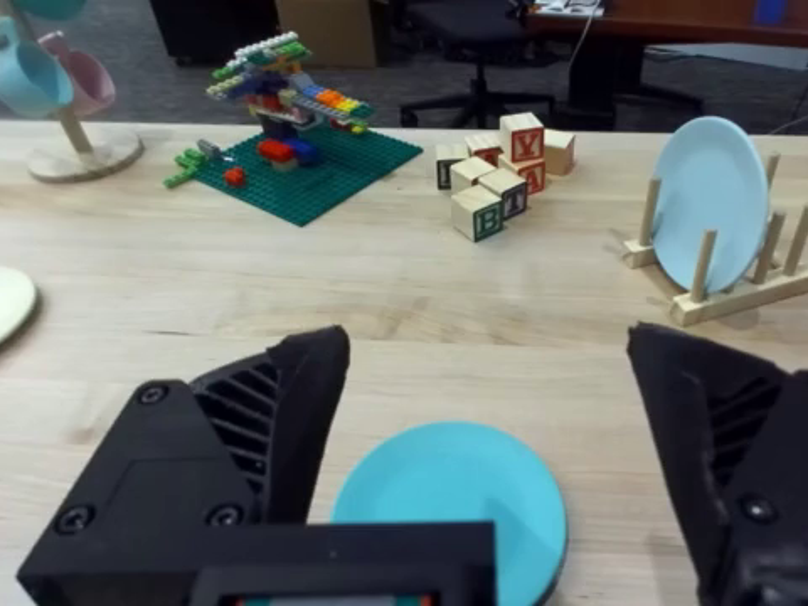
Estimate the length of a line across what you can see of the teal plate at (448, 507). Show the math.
Real size ≈ 11.4 cm
Edge pixels: (369, 452), (566, 551)
Size in pixels = √((566 − 369)² + (551 − 452)²) = 220 px
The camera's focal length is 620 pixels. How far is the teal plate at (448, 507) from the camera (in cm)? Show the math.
Depth = focal length × real size / size in pixels = 620 × 11.4 / 220 = 32.1 cm
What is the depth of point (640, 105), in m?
2.764
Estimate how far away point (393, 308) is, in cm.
42.9
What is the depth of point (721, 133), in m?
0.382
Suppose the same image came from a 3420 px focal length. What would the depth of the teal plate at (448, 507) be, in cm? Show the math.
Depth = focal length × real size / size in pixels = 3420 × 11.4 / 220 = 177.2 cm
